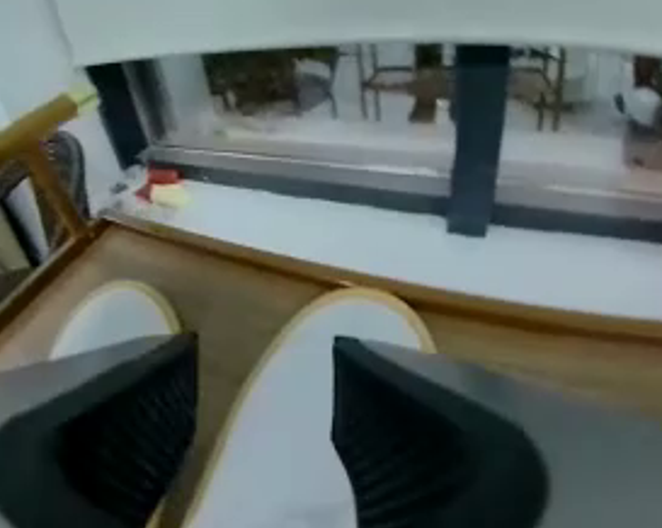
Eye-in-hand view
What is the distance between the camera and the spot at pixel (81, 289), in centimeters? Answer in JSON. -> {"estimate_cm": 28.9}
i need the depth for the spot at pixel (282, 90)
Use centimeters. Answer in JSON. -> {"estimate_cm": 107.6}
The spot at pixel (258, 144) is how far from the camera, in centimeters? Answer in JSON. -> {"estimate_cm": 98.0}
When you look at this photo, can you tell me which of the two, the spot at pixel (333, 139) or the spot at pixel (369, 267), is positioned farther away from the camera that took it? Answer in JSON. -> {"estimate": "spot at pixel (333, 139)"}
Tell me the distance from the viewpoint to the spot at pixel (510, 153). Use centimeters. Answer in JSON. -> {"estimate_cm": 80.6}
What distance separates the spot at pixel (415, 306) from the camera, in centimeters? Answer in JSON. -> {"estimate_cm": 25.6}
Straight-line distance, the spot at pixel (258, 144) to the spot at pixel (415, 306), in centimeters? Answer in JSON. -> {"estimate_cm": 85.1}
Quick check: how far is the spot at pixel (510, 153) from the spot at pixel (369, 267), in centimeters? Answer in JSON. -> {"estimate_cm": 44.1}
